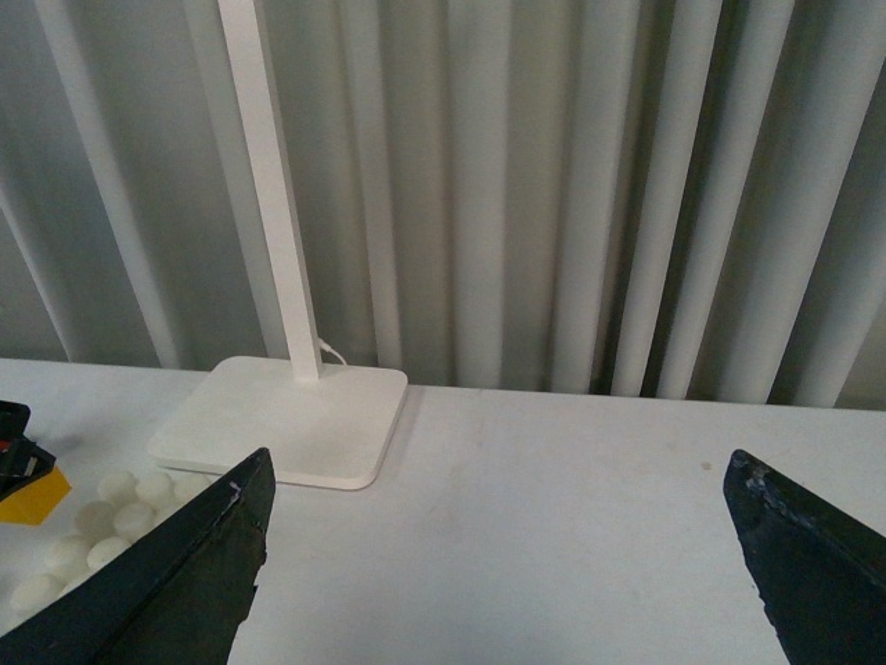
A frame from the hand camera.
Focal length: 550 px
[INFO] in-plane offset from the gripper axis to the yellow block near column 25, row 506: Left by 30 cm, down by 22 cm.
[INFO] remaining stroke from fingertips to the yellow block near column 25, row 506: 19 cm.
